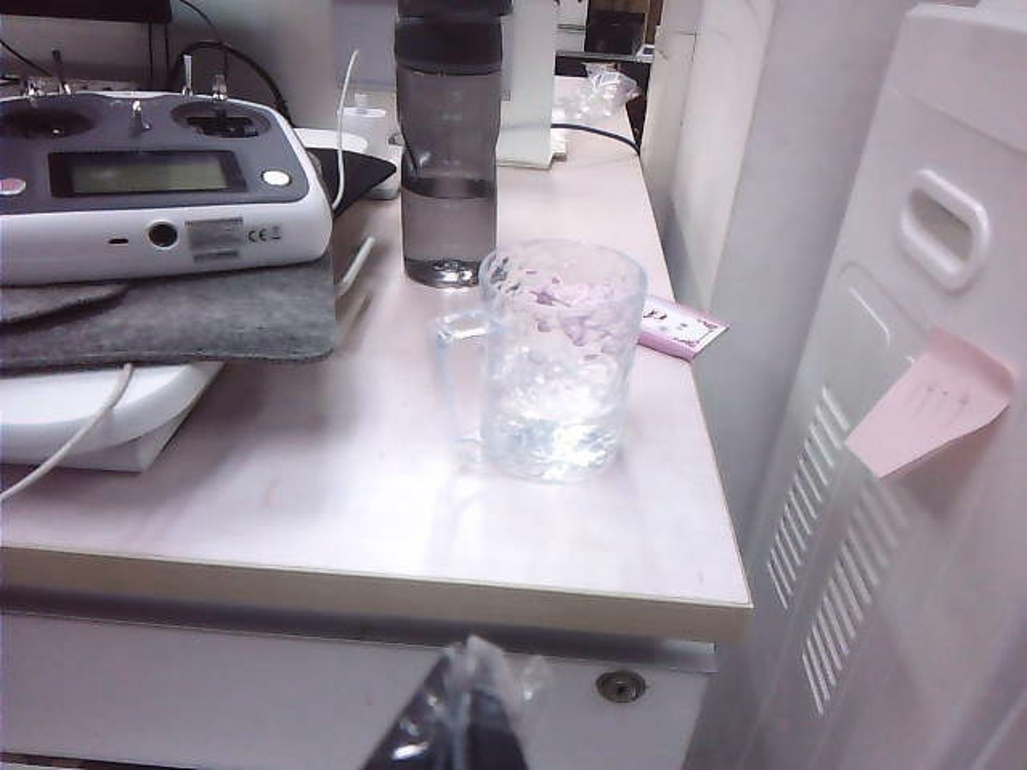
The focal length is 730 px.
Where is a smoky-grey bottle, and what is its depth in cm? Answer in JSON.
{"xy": [448, 143], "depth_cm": 48.7}
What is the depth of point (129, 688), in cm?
37.0
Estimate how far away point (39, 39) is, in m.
0.668
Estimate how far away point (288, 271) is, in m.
0.388
